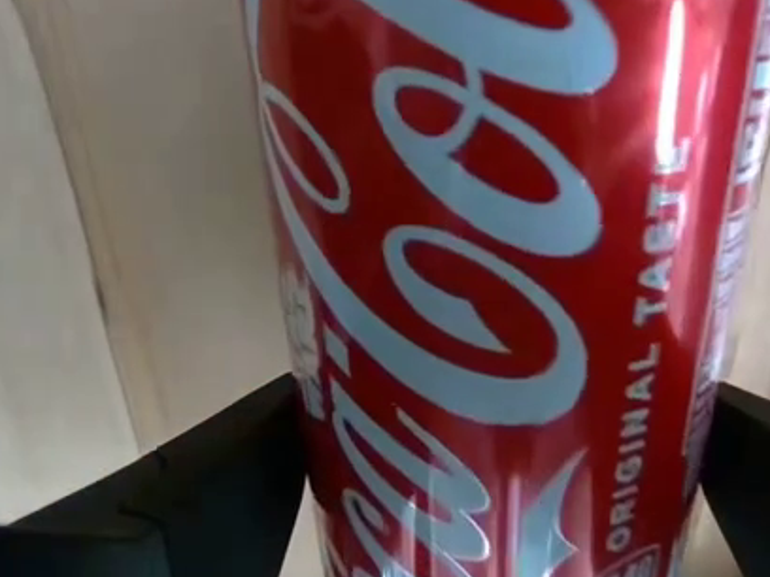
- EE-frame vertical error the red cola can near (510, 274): 35mm up
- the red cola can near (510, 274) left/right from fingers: 5mm left
